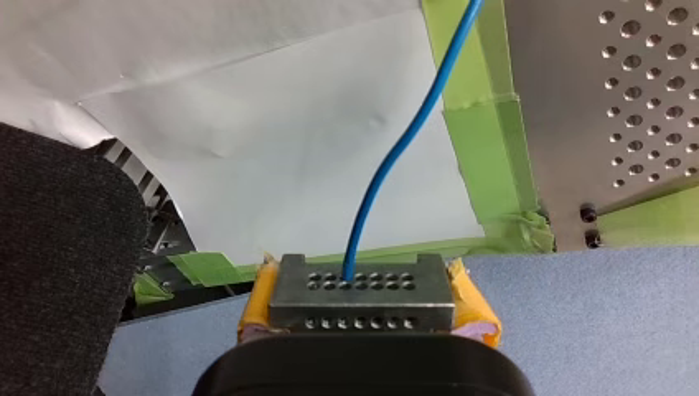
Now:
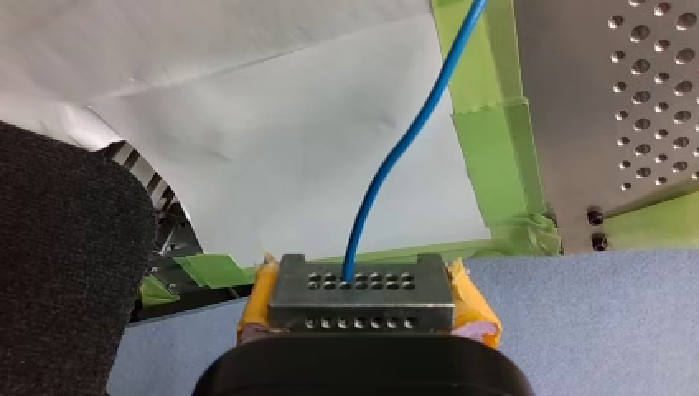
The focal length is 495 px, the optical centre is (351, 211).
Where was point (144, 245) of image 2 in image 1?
[135, 243]
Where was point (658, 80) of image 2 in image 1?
[650, 75]
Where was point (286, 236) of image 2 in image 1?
[281, 236]
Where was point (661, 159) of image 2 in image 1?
[654, 155]
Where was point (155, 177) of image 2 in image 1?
[147, 175]
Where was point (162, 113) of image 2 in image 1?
[152, 110]
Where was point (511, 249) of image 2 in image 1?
[505, 247]
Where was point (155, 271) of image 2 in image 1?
[149, 269]
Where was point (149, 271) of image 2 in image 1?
[142, 269]
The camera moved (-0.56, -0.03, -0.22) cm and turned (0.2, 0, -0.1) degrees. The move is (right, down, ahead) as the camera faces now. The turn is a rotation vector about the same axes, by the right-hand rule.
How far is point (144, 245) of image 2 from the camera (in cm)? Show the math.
In image 1: (135, 243)
Lens distortion: small
Without the rotation = (135, 243) rotated by (-0.2, 0, 0.1) degrees = (135, 244)
Shift in x = 135 − 144 = -9 px, too small to triangulate
Estimated depth ≈ 39.2 cm
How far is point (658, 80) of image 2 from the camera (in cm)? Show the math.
In image 1: (650, 75)
Lens distortion: small
Without the rotation = (650, 75) rotated by (-0.2, 0, 0.1) degrees = (650, 77)
Shift in x = 650 − 658 = -8 px, too small to triangulate
Estimated depth ≈ 26.7 cm
